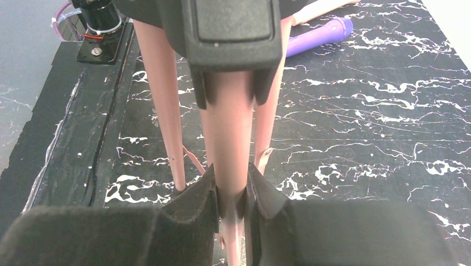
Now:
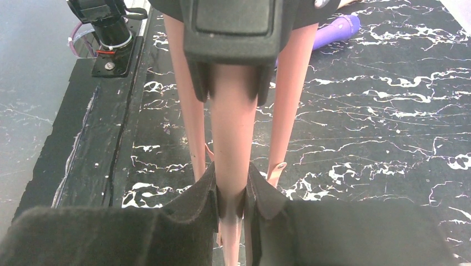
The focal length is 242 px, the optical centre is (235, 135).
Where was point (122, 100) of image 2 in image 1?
[109, 88]
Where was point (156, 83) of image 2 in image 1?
[146, 73]
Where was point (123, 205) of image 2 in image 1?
[106, 197]
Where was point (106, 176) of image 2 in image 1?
[90, 167]
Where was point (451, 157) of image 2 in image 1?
[430, 163]
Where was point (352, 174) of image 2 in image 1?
[337, 175]
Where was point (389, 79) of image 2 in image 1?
[377, 84]
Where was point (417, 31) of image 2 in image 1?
[405, 38]
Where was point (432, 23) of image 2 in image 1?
[420, 32]
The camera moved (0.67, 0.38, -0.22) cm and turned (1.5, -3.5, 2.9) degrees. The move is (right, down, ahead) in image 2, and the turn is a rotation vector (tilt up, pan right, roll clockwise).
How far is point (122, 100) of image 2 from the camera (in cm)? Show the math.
In image 1: (109, 88)
Lens distortion: small
Corrected for the turn = (109, 88) rotated by (-1.5, 3.5, -2.9) degrees = (126, 102)
Disparity in x = 126 − 122 = 4 px, too small to triangulate
Depth ≈ 44.6 cm
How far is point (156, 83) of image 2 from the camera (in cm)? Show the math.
In image 1: (146, 73)
Lens distortion: small
Corrected for the turn = (146, 73) rotated by (-1.5, 3.5, -2.9) degrees = (160, 85)
Disparity in x = 160 − 156 = 4 px, too small to triangulate
Depth ≈ 46.3 cm
